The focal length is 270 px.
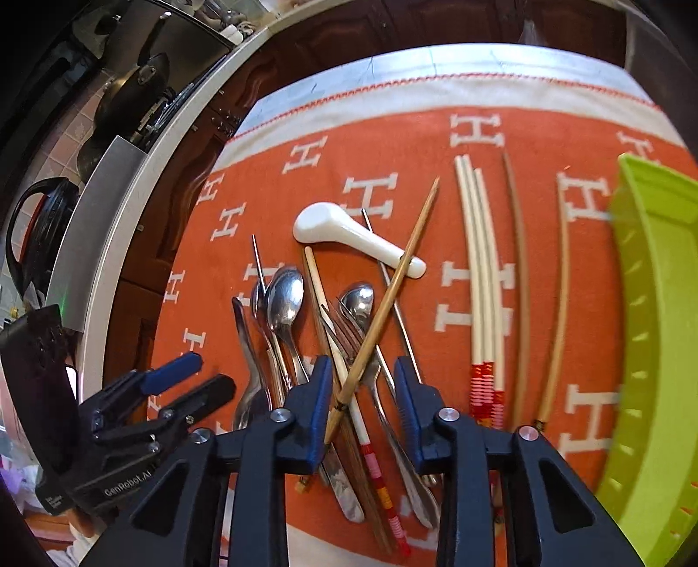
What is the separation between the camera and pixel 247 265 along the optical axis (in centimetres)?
23.4

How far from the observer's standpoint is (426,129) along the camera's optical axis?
199 millimetres

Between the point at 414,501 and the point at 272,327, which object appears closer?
the point at 414,501

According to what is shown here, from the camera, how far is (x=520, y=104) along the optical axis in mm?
168

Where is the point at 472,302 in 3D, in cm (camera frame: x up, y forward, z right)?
(-0.2, 14.7, 6.5)

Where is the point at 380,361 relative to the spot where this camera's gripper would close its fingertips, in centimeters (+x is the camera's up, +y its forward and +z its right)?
(-0.1, 2.9, 1.1)

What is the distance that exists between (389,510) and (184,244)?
0.376 m

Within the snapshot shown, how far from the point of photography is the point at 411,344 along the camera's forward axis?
0.513 ft

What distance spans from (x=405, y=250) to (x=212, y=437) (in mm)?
153

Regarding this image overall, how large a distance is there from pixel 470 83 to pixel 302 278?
0.266 meters

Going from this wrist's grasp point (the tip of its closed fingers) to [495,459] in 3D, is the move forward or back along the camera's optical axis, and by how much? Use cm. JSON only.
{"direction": "back", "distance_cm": 6.3}

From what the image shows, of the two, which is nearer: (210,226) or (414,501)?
(414,501)

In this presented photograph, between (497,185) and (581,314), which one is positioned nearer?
(581,314)

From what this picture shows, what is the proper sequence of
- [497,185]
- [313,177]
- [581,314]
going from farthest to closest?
[313,177]
[497,185]
[581,314]

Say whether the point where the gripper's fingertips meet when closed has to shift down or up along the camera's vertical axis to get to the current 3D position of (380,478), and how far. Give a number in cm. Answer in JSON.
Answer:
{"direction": "down", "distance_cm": 7.2}

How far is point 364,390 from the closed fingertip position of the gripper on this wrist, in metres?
0.036

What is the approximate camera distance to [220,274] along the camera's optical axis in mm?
249

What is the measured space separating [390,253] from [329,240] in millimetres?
48

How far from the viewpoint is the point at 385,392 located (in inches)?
6.08

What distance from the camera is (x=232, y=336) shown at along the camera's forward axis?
21.8cm

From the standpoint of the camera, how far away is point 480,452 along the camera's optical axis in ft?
0.197

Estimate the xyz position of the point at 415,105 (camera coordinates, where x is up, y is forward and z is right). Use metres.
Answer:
(0.194, 0.214, 0.055)

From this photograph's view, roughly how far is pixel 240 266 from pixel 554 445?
0.286 metres

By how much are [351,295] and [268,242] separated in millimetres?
107

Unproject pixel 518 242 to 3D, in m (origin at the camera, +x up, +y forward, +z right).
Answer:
(0.035, 0.143, 0.098)

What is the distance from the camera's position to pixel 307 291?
197 millimetres

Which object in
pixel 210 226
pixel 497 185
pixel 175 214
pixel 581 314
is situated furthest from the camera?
pixel 175 214
